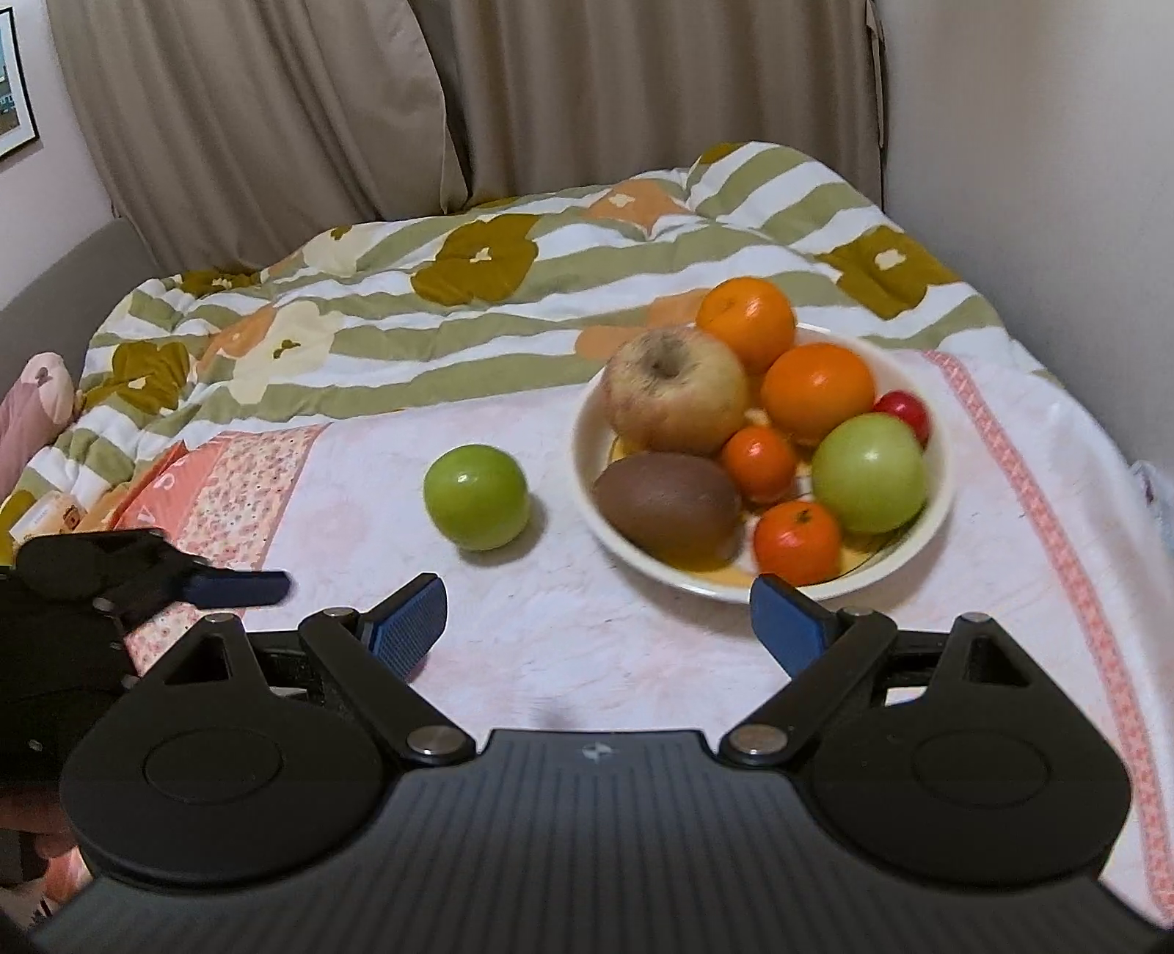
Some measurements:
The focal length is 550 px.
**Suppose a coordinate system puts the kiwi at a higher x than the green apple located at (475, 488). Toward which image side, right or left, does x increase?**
right

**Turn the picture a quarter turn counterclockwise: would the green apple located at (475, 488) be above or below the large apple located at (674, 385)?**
below

